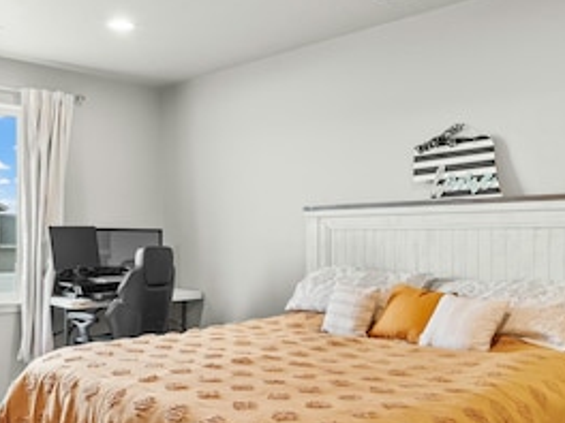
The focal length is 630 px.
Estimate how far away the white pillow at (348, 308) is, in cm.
336.3
